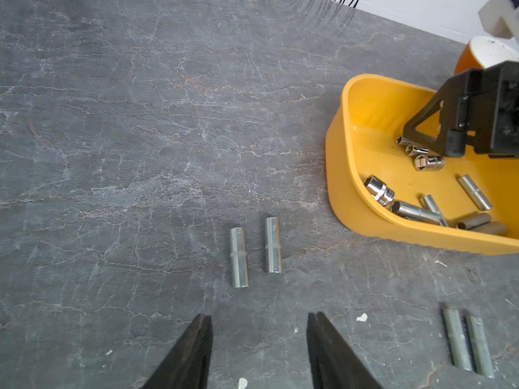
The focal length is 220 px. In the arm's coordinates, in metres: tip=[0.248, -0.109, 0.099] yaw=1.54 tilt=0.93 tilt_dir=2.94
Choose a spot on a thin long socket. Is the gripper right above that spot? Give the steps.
Thin long socket: at (273, 226)
Where the gripper would land: (233, 316)
Error right in the image: about 0.032 m
Error up in the image: about 0.070 m
Image right, in the arm's axes = (cos(yaw), sin(yaw)) = (cos(1.54), sin(1.54)) = (0.031, 1.000)
Image up, in the arm's axes = (-sin(yaw), cos(yaw)) = (-1.000, 0.031)
Move = error right * image right + error up * image up = 0.032 * (0.031, 1.000) + 0.070 * (-1.000, 0.031) = (-0.069, 0.034) m
Goal = tip + move = (0.248, -0.109) + (-0.069, 0.034) = (0.179, -0.075) m
Distance to move = sqrt((-0.069)^2 + 0.034^2) = 0.077 m
Lined up (within 0.02 m)? 0.077 >= 0.02, so no
